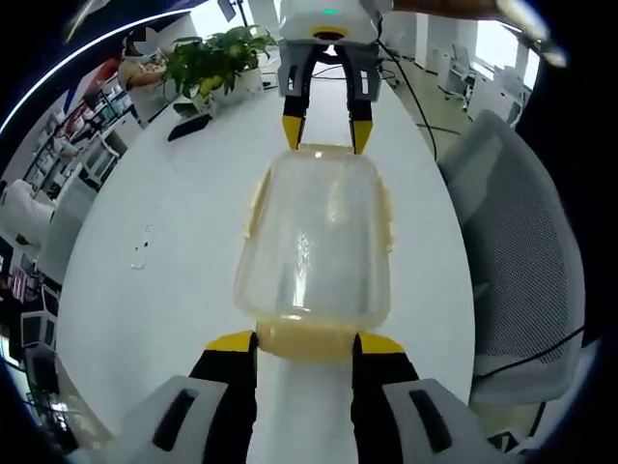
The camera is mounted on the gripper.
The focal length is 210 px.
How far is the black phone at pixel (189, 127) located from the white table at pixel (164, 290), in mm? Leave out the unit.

552

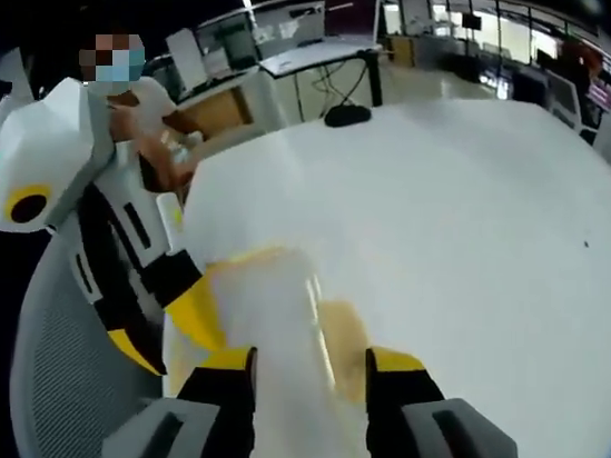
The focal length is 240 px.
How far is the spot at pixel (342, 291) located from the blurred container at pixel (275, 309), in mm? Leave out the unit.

67

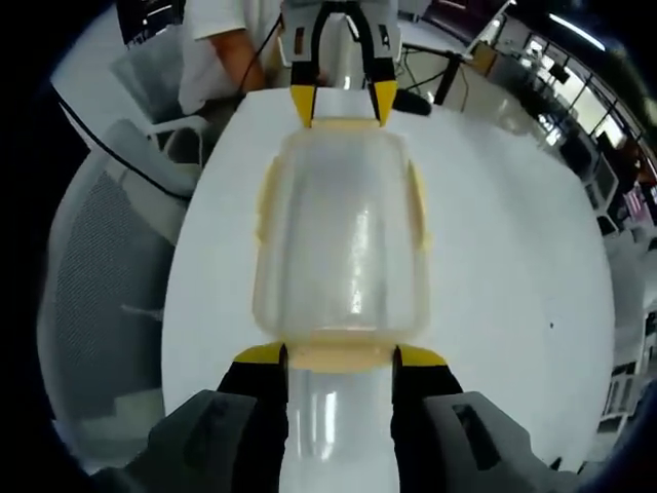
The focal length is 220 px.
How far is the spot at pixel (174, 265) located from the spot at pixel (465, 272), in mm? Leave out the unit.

373

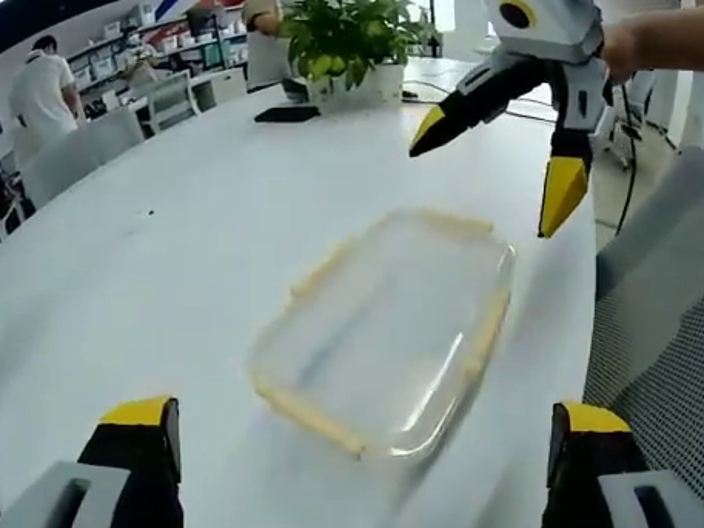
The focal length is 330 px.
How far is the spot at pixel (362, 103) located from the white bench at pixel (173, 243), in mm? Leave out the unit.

580

